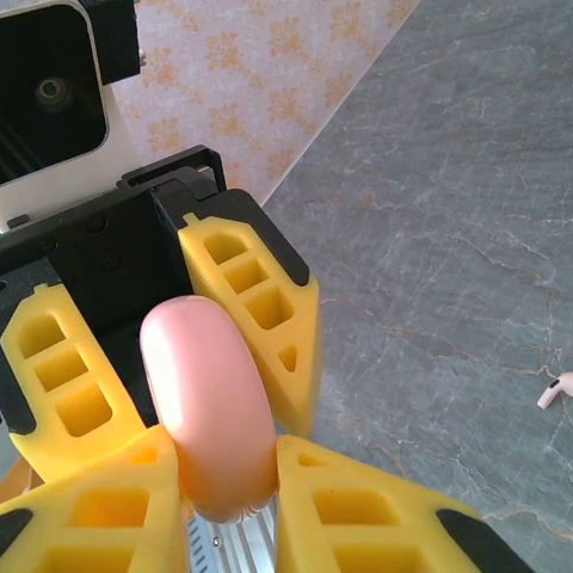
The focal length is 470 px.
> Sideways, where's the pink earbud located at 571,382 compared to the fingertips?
right: 21.9 cm
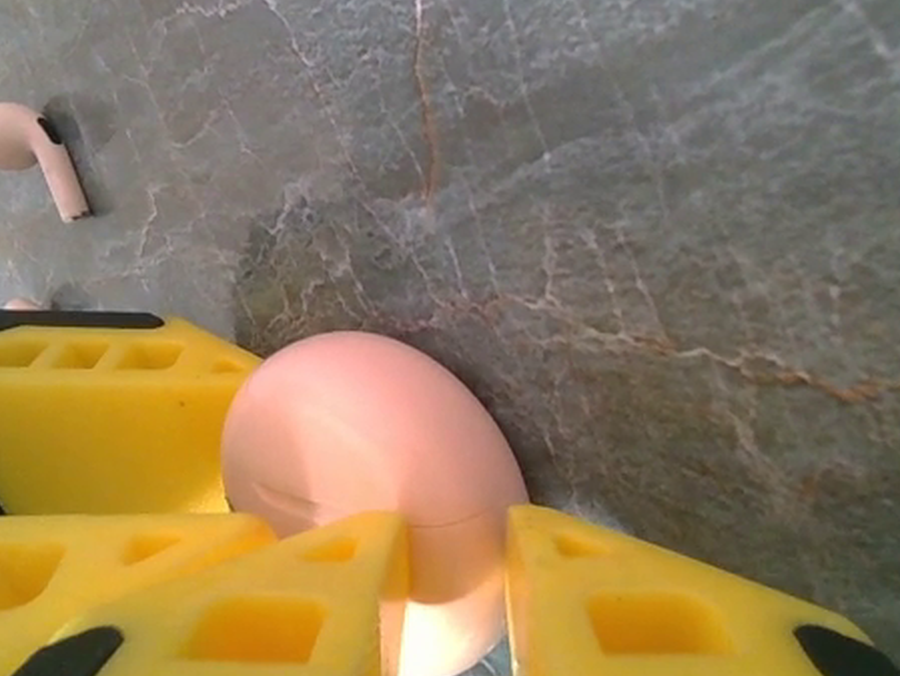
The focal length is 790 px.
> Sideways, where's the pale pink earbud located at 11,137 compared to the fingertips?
left: 9.8 cm
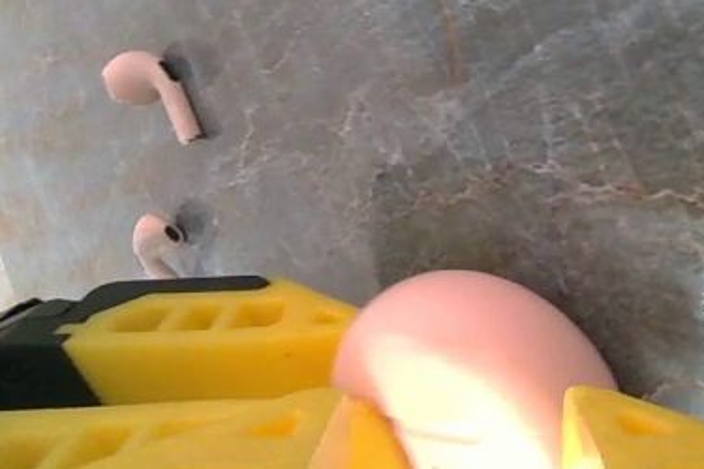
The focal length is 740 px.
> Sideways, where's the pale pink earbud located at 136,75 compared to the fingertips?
left: 8.7 cm
